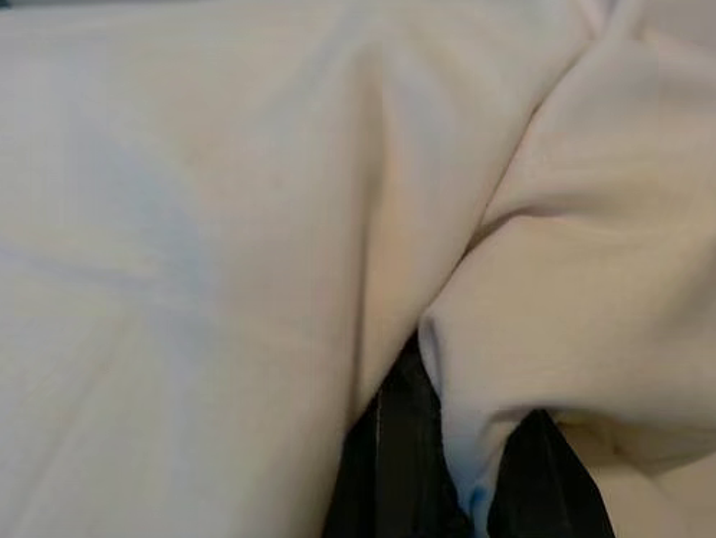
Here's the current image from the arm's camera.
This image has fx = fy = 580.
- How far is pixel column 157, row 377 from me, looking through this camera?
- approximately 7.1 centimeters
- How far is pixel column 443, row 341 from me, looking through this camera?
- approximately 7.2 centimeters
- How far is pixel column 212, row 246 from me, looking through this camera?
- approximately 8.1 centimeters
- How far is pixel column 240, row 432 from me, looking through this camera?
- approximately 6.5 centimeters
